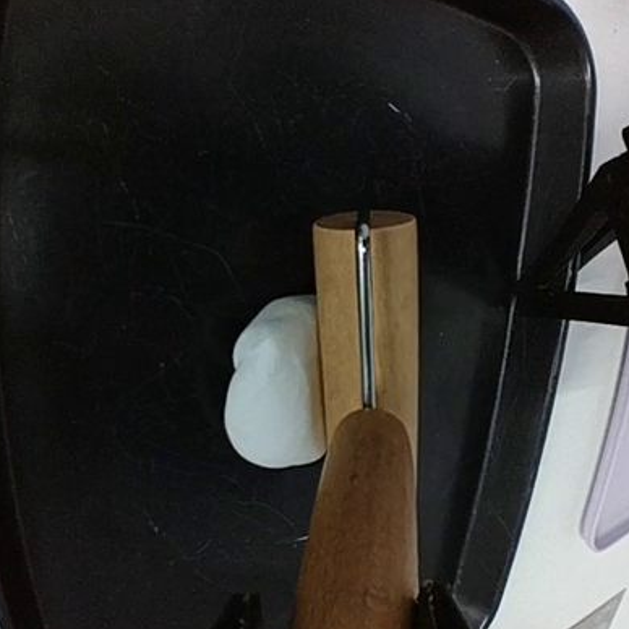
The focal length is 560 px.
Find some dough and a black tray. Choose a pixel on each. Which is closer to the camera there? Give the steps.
Dough: pixel (274, 401), depth ≈ 17.1 cm
Black tray: pixel (156, 109), depth ≈ 14.8 cm
Comparison: 14.8 < 17.1
Closer: black tray
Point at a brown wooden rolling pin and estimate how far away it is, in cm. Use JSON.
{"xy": [357, 582], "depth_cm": 9.1}
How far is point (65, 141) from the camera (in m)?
0.137
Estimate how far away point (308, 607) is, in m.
0.089
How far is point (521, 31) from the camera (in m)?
0.210
